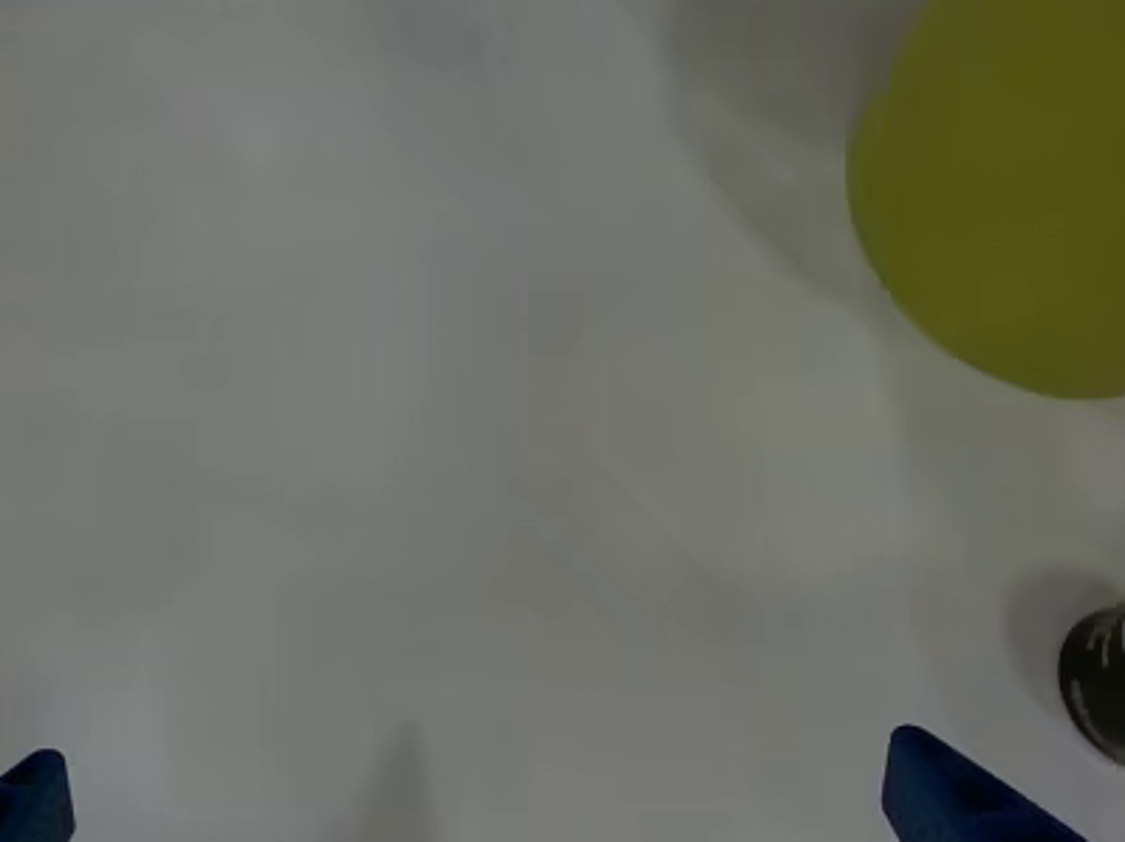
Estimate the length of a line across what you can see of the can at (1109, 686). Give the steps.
Physical size ≈ 4.7 cm
Opposite edges: (1109, 608), (1109, 758)
Apparent size = 758 − 608 = 150 px
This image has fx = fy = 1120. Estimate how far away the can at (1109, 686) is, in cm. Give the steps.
Depth = focal length × physical size / apparent size = 1120 × 4.7 / 150 = 35.1 cm
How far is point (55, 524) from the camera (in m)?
0.314
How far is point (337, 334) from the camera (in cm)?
35.5
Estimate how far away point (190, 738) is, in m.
0.300
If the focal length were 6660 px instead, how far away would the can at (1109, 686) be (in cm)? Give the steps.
Depth = focal length × physical size / apparent size = 6660 × 4.7 / 150 = 208.7 cm
